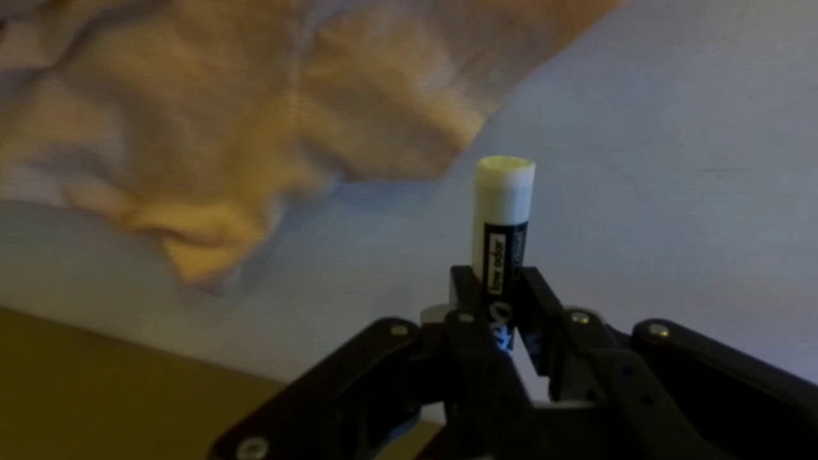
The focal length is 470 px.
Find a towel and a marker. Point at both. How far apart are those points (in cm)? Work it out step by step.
Towel: pixel (194, 109), depth ~ 20.9 cm
Marker: pixel (503, 181), depth ~ 14.4 cm
Offset across the image ~ 13.1 cm
Depth offset = 20.9 - 14.4 = 6.5 cm
Straight-line distance = sqrt(offset across the image**2 + depth offset**2) = sqrt(13.1**2 + 6.5**2) = 14.6 cm
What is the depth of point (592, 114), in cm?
20.2
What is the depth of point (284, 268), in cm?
25.0
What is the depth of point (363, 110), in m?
0.197
